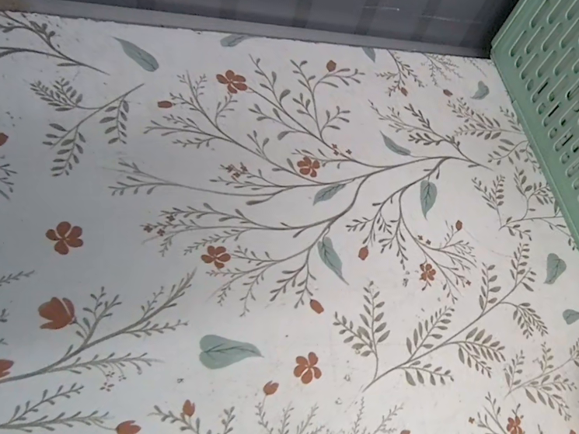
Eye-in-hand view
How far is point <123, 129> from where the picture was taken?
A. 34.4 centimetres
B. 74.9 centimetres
A
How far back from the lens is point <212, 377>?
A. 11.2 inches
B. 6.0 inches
A
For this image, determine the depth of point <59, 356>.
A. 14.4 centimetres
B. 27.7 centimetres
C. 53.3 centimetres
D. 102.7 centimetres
B
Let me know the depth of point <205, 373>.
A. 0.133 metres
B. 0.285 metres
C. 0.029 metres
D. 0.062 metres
B
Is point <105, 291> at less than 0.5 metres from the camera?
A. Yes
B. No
A
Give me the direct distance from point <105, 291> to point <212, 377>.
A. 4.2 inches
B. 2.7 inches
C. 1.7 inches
B
